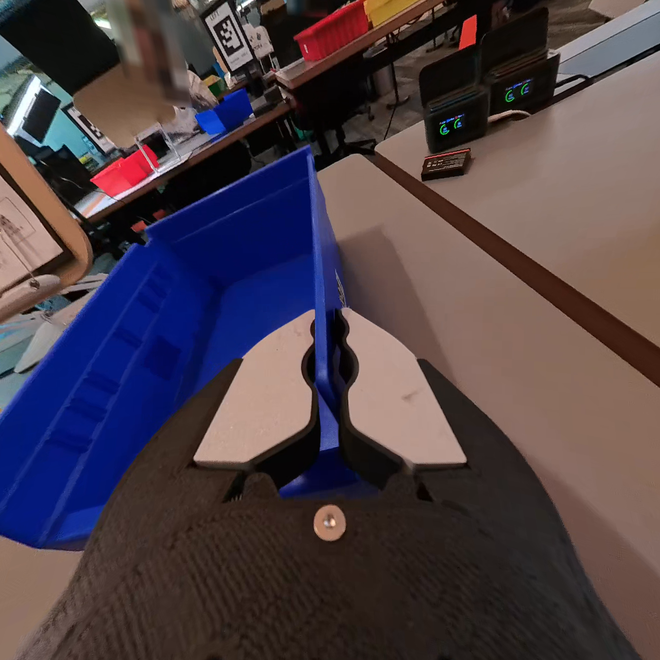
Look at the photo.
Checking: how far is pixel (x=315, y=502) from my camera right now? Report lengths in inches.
Approximately 2.1in.
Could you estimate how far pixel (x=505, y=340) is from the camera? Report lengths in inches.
Approximately 7.3in.
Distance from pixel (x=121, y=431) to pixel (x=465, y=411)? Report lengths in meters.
Approximately 0.246m.
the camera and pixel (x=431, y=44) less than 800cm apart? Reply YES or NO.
YES.
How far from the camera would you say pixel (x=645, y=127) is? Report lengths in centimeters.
Approximately 26.9cm.
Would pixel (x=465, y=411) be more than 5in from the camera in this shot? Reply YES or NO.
NO.
